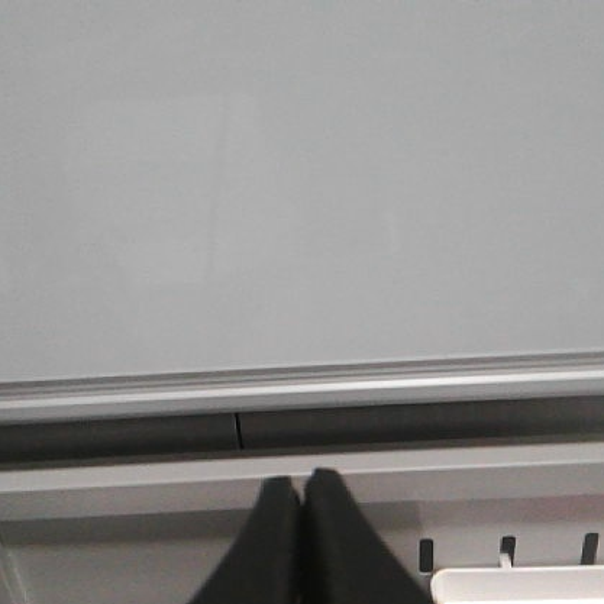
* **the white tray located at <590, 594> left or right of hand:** right
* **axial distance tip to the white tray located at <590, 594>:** 7.7 inches
